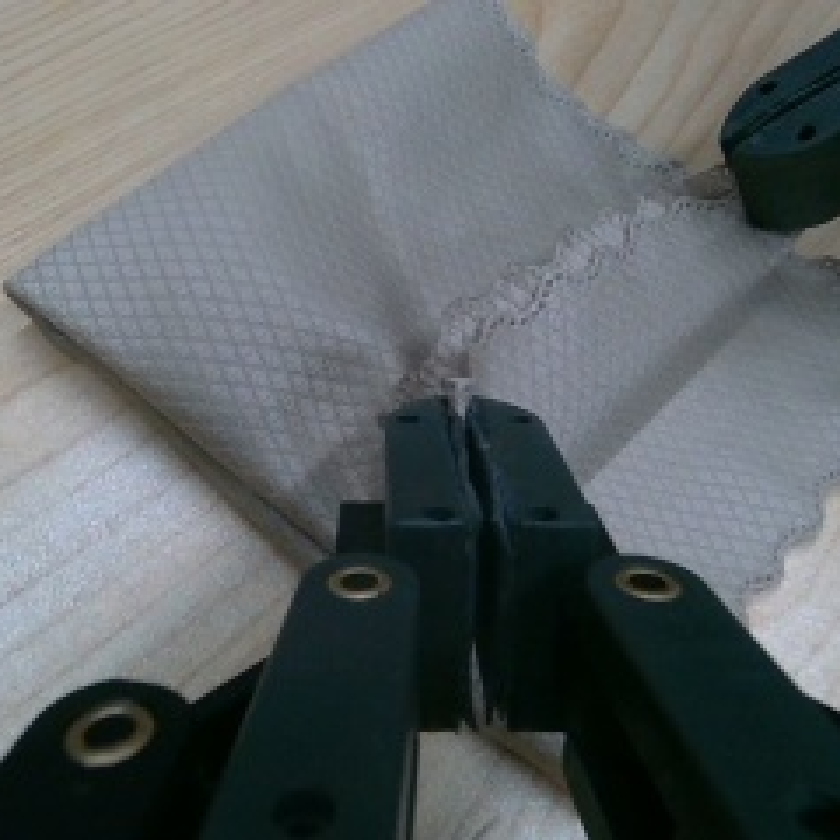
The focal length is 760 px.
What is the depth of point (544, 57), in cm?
18.7
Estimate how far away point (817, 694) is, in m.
0.121
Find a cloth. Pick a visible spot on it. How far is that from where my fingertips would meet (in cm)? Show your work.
Where the fingertips would meet: pixel (446, 471), depth: about 11.4 cm
Cloth: pixel (421, 236), depth: about 13.4 cm
Ahead = object depth - fingertip depth = 13.4 - 11.4 = 2.0 cm
Right of the fingertips: about -0.3 cm
Down from the fingertips: about -4.0 cm
Straight-line distance = sqrt(ahead^2 + right^2 + down^2) = sqrt(2.0^2 + (-0.3)^2 + (-4.0)^2) = 4.5 cm
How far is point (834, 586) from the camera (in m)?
0.131
